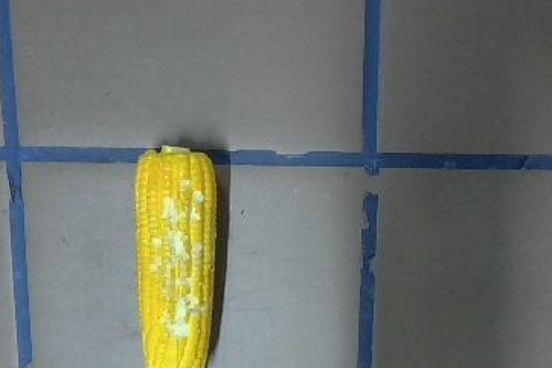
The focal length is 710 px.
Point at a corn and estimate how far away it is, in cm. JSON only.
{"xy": [176, 193], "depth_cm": 43.2}
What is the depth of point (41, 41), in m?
0.46
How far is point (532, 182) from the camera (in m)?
0.48
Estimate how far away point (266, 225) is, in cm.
48.7
